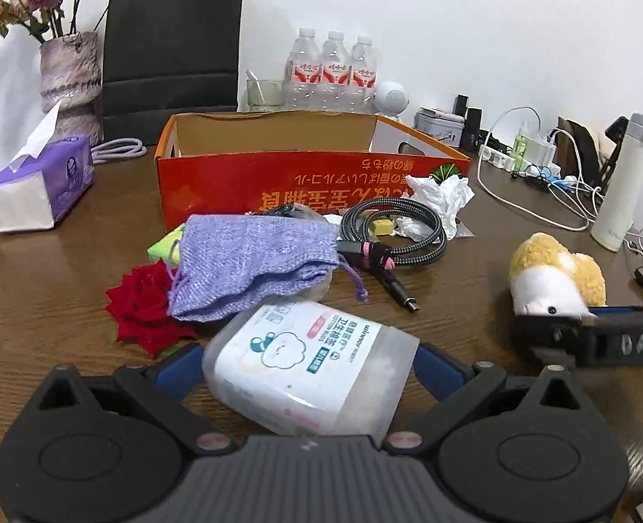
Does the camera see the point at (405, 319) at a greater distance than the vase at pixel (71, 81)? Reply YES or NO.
NO

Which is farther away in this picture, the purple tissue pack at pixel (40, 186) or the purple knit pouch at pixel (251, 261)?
The purple tissue pack

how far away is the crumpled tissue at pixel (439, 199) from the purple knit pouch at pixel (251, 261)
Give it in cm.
20.2 cm

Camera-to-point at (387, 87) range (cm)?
64.2 cm

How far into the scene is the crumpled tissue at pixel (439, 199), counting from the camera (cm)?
28.8 cm

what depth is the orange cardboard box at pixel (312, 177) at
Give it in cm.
28.6 cm

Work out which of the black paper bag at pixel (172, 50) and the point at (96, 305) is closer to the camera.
The point at (96, 305)

